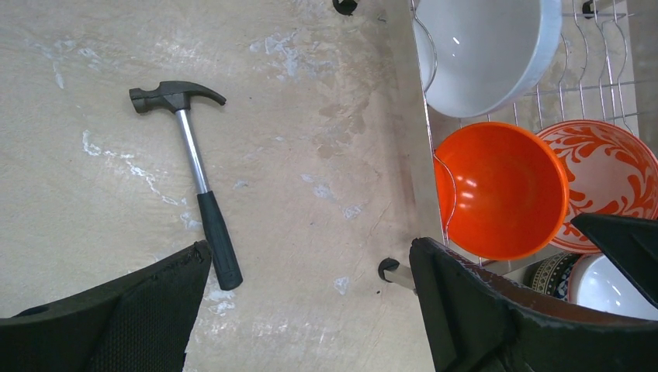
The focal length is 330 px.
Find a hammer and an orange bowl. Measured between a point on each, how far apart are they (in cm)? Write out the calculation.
Hammer: at (170, 97), depth ≈ 24.2 cm
Orange bowl: at (506, 168), depth ≈ 27.6 cm
Gap across the image ≈ 26.7 cm
Depth gap = 27.6 - 24.2 = 3.4 cm
Distance = sqrt(gap across the image^2 + depth gap^2) = sqrt(26.7^2 + 3.4^2) = 26.9 cm
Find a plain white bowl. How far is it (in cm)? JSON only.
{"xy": [494, 35], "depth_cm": 24.5}
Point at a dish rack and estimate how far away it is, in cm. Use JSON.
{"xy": [583, 89], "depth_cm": 45.9}
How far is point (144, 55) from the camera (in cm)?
24.8
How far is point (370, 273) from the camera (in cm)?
32.9
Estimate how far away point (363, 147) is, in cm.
32.3
